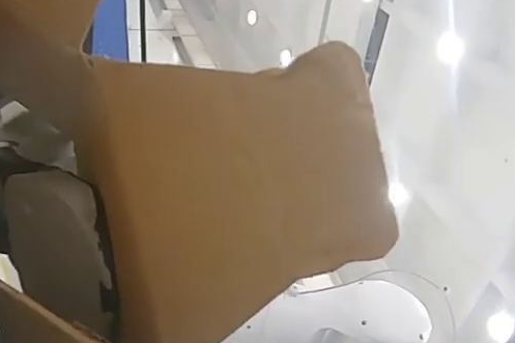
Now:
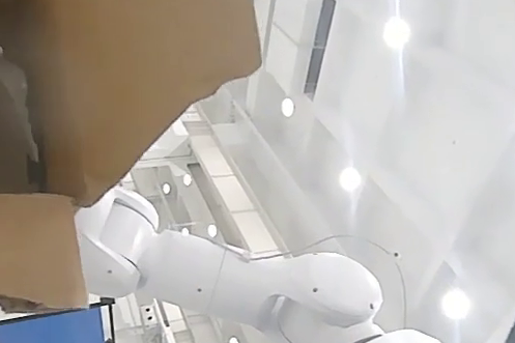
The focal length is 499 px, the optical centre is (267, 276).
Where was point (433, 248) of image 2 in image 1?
[480, 267]
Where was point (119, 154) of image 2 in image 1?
moved
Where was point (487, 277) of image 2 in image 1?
out of view
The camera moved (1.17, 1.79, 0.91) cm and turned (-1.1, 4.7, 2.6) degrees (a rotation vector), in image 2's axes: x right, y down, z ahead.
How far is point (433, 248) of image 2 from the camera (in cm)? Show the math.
Match in image 1: (480, 267)
Lens distortion: small
Corrected for the turn = (480, 267) rotated by (1.1, -4.7, -2.6) degrees = (432, 249)
Disparity in x = 432 − 433 = -1 px, too small to triangulate
Depth by eye ≈ 504.8 cm
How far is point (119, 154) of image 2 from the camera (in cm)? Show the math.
Match in image 1: it moved, so can't triangulate
Depth by eye ≈ 12.4 cm
